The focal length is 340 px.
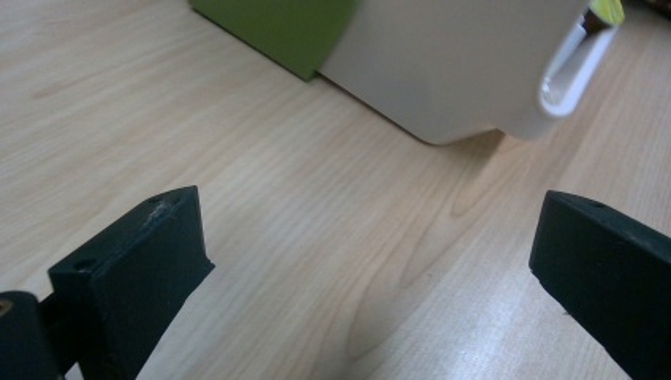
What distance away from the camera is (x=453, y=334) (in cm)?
14.9

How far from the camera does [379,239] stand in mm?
170

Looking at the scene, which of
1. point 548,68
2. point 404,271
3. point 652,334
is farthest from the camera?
point 404,271

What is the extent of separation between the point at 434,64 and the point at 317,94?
82 mm

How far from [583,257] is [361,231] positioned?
10.9cm

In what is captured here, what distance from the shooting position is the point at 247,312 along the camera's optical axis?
146 mm

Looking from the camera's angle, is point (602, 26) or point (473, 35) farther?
point (602, 26)

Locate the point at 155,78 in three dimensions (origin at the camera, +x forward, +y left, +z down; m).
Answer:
(0.215, 0.113, -0.070)

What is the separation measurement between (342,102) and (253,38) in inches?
2.95

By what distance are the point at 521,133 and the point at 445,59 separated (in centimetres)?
5.0

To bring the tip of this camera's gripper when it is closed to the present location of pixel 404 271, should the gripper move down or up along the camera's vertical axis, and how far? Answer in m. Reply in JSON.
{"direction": "down", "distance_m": 0.031}

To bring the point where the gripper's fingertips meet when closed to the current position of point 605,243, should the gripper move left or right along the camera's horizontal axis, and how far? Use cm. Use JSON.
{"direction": "right", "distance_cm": 4.2}

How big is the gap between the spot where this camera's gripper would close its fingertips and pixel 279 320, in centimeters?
6.6

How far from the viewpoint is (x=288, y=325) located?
0.144m

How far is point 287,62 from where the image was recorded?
8.75 inches

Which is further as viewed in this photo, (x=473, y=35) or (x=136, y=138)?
(x=136, y=138)

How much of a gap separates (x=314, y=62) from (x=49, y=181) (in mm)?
152

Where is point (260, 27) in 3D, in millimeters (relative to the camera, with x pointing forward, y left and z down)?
(217, 48, -103)

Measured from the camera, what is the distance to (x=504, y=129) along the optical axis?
16.3cm

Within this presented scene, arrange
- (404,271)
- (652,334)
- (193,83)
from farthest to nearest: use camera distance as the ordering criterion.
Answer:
(193,83)
(404,271)
(652,334)

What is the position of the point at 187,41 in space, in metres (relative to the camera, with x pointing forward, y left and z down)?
(0.237, 0.103, -0.103)

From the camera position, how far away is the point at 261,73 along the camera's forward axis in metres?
0.226

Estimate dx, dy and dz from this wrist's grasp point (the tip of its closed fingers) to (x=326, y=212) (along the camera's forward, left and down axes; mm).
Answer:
(61, 14, 4)

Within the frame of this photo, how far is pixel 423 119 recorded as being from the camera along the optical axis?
0.193 meters

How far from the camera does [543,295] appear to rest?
16.2 cm

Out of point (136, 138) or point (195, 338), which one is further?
point (136, 138)

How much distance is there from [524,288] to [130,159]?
0.687 ft
